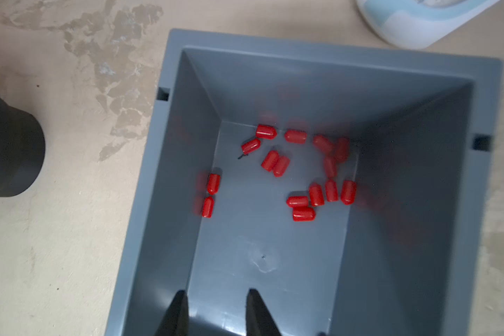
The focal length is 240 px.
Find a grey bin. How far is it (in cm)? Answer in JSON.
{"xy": [364, 275], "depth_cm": 16.4}
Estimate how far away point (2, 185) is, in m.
0.241
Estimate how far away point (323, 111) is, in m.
0.172
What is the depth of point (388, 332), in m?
0.128
